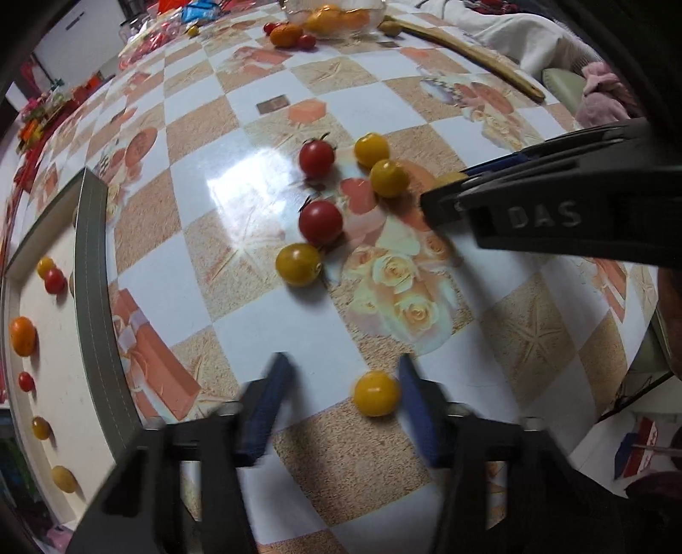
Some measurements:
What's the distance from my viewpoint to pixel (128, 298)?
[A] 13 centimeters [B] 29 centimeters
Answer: [A] 13 centimeters
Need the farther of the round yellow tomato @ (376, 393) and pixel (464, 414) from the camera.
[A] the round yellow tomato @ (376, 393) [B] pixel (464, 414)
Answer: [A] the round yellow tomato @ (376, 393)
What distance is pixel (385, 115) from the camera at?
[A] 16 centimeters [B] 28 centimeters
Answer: [A] 16 centimeters
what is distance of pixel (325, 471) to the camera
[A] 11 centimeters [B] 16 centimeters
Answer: [A] 11 centimeters
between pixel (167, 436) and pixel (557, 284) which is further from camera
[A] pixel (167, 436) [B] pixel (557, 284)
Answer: [B] pixel (557, 284)
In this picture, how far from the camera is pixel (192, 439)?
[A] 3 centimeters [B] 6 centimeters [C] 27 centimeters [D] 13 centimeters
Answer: [B] 6 centimeters
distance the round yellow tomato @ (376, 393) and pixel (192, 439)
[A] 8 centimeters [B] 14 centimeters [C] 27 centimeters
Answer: [A] 8 centimeters
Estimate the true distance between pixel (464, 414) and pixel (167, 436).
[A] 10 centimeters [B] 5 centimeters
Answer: [A] 10 centimeters
